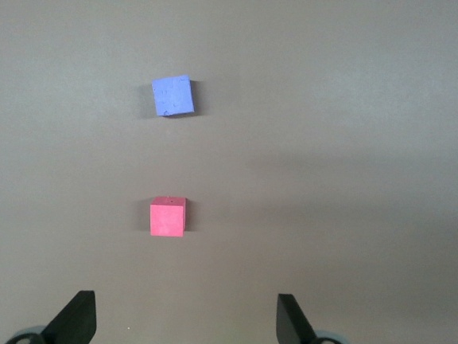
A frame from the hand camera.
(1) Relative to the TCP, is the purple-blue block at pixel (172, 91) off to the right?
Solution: No.
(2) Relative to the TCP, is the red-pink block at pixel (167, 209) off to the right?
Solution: No.
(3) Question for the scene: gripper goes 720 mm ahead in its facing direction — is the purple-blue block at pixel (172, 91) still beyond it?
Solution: No.
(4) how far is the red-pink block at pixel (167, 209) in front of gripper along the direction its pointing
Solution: 39.4 cm from the fingertips.
